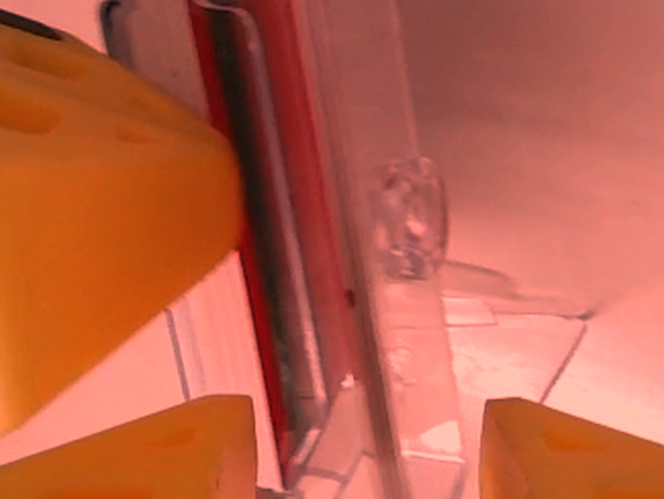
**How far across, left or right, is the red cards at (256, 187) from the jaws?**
Left 1.6cm

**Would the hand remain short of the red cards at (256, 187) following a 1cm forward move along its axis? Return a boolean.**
True

